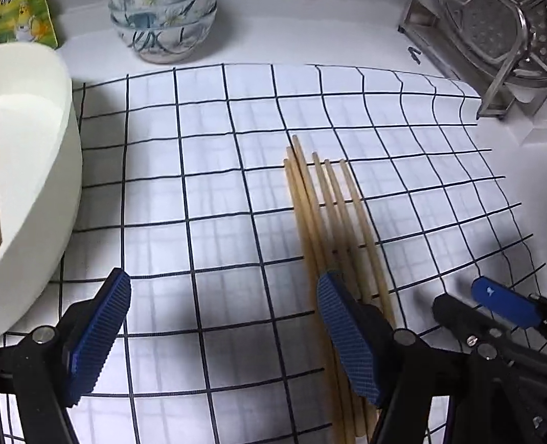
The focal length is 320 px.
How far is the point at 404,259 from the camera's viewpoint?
0.23 m

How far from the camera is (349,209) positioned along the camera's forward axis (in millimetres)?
243

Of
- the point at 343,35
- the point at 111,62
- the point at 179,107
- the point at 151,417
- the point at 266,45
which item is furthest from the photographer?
the point at 343,35

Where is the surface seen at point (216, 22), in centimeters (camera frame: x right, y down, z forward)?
(-6.9, -26.7, 35.4)

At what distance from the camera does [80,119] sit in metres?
0.24

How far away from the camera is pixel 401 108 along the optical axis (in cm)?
30.7

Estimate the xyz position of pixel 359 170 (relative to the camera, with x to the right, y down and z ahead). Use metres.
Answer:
(0.076, -0.043, 0.264)

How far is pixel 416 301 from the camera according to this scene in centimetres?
21.6

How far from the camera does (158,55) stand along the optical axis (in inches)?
10.73

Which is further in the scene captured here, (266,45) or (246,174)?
(266,45)

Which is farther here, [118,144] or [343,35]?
[343,35]

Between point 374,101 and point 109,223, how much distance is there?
0.906 ft

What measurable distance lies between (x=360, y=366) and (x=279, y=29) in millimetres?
414

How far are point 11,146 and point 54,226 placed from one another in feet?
0.40

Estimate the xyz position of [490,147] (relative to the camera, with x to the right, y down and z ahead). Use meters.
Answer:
(0.280, -0.083, 0.320)

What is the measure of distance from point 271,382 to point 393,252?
0.13 m

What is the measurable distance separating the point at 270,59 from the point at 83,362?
1.152 ft

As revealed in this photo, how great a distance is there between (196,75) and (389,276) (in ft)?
0.80

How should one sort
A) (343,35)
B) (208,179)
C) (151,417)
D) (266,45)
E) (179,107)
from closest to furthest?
(151,417)
(208,179)
(179,107)
(266,45)
(343,35)

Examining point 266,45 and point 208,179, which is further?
point 266,45

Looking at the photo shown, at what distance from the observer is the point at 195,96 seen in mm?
265

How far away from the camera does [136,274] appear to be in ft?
0.62

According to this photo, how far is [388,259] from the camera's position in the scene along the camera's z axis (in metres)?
0.23
